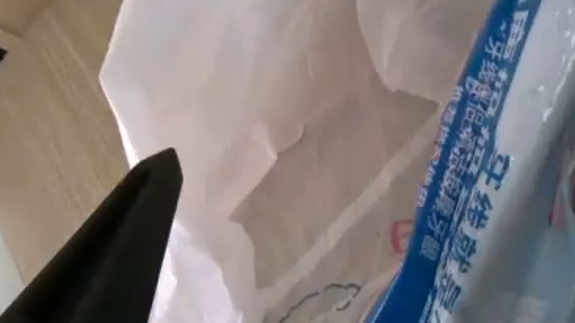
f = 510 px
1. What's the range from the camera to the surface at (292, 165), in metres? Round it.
0.27m
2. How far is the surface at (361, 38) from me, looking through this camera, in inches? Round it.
10in
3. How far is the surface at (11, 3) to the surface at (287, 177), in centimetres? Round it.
34cm
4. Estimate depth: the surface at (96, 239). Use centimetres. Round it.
9cm
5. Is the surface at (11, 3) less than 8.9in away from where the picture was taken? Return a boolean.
False
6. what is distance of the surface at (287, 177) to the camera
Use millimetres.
274mm
